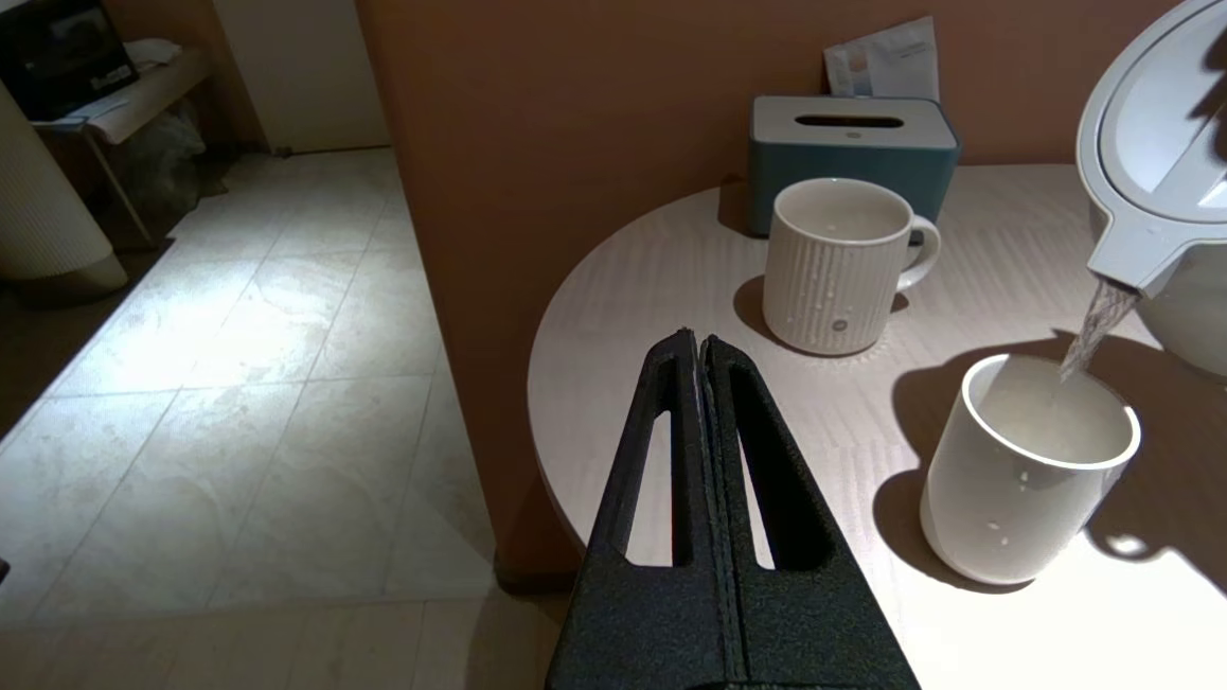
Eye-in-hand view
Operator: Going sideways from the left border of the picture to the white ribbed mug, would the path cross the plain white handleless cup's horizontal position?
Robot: no
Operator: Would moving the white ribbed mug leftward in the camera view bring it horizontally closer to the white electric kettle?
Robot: no
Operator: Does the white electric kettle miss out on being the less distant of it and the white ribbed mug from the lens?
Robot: no
